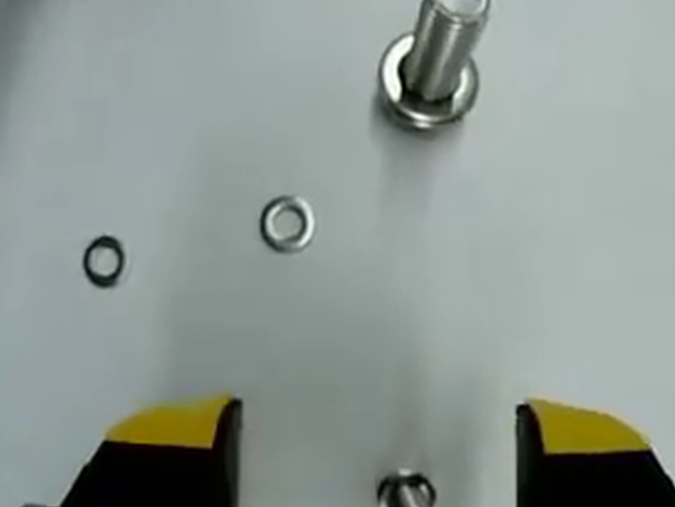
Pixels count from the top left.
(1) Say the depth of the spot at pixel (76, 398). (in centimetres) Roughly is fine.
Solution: Somewhere near 17 centimetres.
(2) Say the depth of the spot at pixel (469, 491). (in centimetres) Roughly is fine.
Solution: Somewhere near 17 centimetres.
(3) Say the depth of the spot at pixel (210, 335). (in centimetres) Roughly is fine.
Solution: Somewhere near 18 centimetres.
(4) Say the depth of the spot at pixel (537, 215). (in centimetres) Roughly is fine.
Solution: Somewhere near 18 centimetres.
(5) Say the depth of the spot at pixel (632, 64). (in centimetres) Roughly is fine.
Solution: Somewhere near 19 centimetres.
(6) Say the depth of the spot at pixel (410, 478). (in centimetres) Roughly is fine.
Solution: Somewhere near 17 centimetres.
